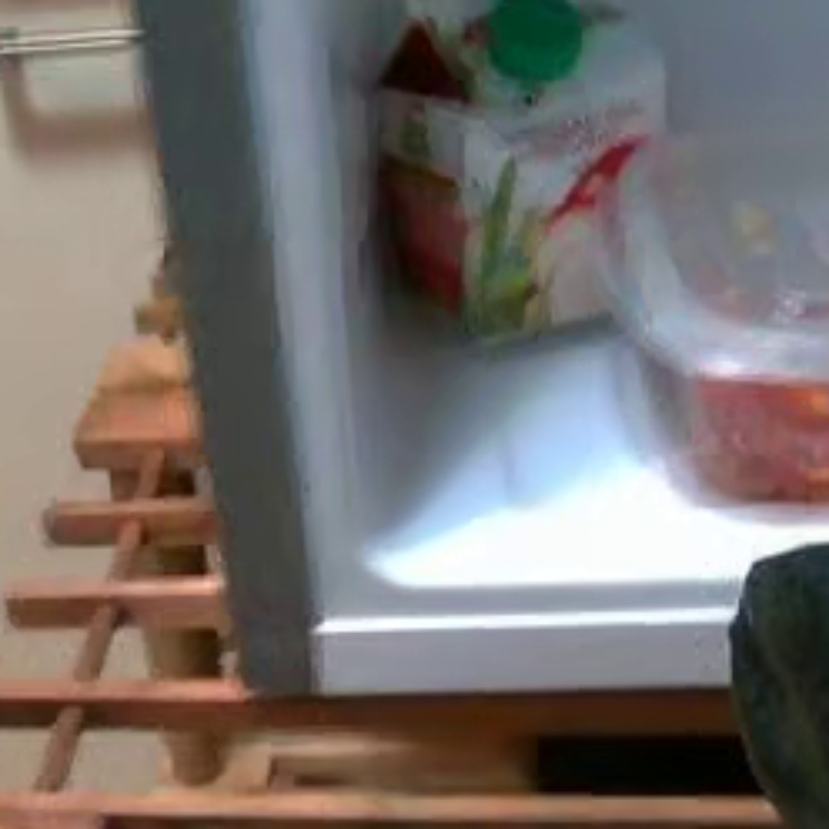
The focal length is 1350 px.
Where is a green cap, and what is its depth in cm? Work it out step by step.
Location: (533, 25)
Edge pixels: (489, 36), (583, 36)
Span in the image = 583 - 489 = 94 px
Actual span ≈ 2.7 cm
Distance from the camera = focal length × actual span / span in the image = 1350 × 2.7 / 94 = 38.8 cm
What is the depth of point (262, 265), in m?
0.297
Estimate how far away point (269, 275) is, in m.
0.298
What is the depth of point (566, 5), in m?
0.396
